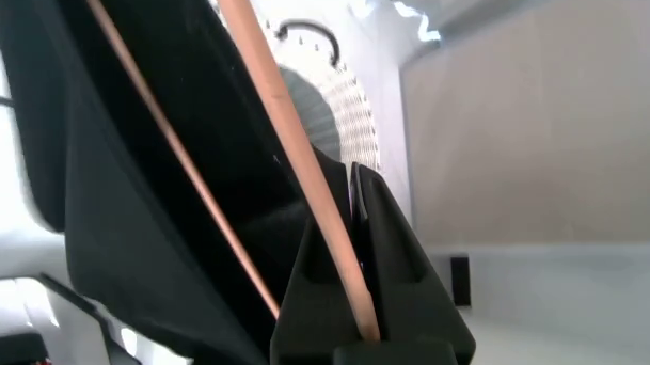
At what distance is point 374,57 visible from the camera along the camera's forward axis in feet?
4.783

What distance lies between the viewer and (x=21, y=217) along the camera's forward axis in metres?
0.815

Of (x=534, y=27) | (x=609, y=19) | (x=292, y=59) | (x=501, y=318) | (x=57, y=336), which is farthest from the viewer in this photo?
(x=501, y=318)

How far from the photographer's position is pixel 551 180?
1016 mm

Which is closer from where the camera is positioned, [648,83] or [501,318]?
[648,83]

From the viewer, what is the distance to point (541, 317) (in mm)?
1155

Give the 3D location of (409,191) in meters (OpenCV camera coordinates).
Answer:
(0.344, 0.037, 1.424)

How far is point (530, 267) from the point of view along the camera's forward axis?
1182mm

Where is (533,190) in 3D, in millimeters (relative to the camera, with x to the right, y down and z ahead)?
(633, 25, 1054)

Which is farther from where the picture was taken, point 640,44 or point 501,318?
point 501,318

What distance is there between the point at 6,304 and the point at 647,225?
4.513 ft

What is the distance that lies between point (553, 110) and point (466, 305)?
0.801m

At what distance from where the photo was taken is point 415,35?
159.4 centimetres

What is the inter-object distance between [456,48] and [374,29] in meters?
0.365

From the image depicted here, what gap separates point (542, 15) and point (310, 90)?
0.781m

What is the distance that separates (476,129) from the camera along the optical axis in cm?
121.8

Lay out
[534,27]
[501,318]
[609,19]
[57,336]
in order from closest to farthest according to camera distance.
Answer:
1. [57,336]
2. [609,19]
3. [534,27]
4. [501,318]

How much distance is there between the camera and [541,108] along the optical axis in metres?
1.051

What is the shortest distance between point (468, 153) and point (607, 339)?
27.23 inches

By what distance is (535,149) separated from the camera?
3.471ft

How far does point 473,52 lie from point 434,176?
0.466 meters

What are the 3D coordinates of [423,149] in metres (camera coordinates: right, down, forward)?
(0.393, -0.130, 1.394)

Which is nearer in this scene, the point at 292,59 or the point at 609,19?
the point at 292,59
